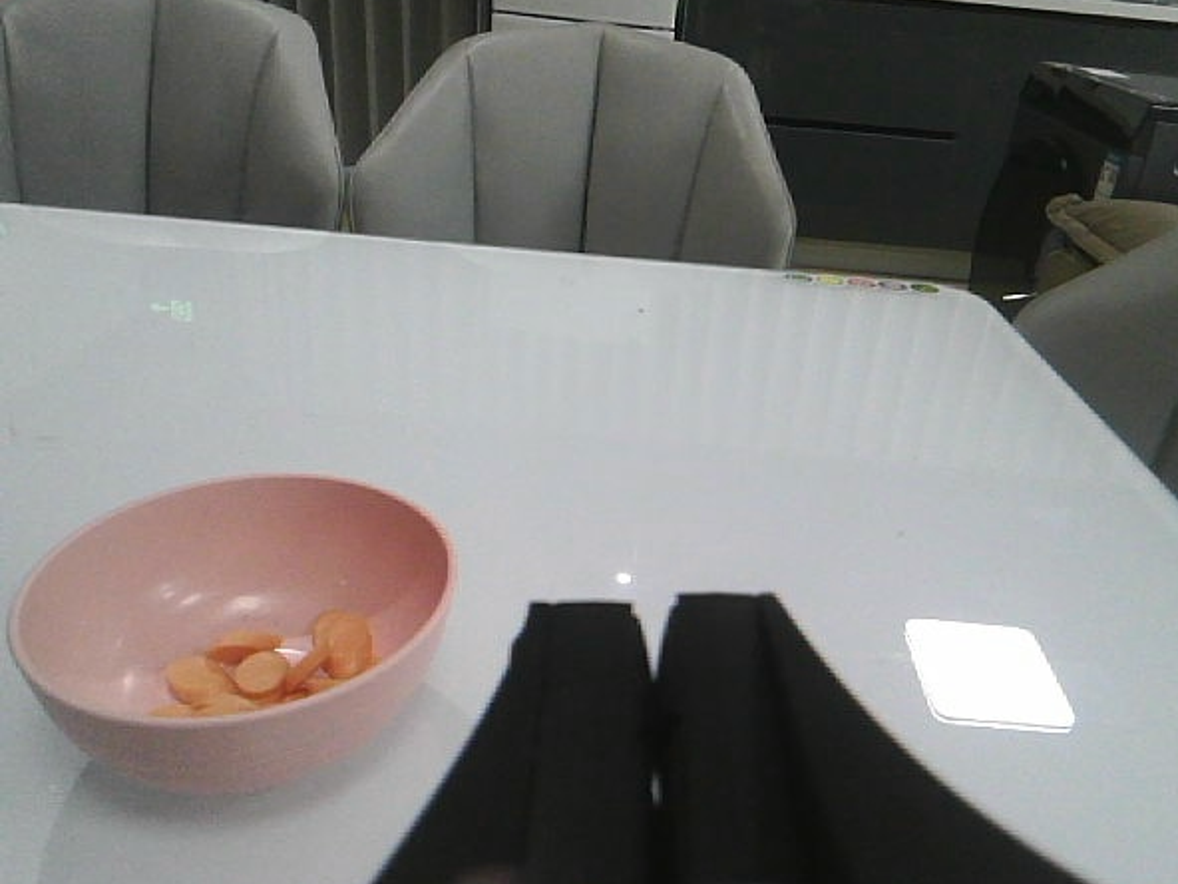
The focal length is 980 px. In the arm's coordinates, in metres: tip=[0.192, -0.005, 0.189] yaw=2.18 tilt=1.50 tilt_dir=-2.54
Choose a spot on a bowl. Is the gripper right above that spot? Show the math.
Bowl: at (201, 562)
Spot straight below the gripper: (656, 674)
Error right in the picture ≈ -0.154 m
Error up in the picture ≈ 0.210 m
Picture right, in the arm's axes = (cos(yaw), sin(yaw)) = (cos(2.18), sin(2.18)) = (-0.572, 0.820)
Picture up, in the arm's axes = (-sin(yaw), cos(yaw)) = (-0.820, -0.572)
Move = error right · picture right + error up · picture up = -0.154 · (-0.572, 0.820) + 0.210 · (-0.820, -0.572) = (-0.084, -0.246) m
Goal = tip + move = (0.192, -0.005) + (-0.084, -0.246) = (0.108, -0.251) m
Distance to move = √((-0.084)² + (-0.246)²) = 0.260 m
Lined up (within 0.02 m)? 0.260 ≥ 0.02, so no
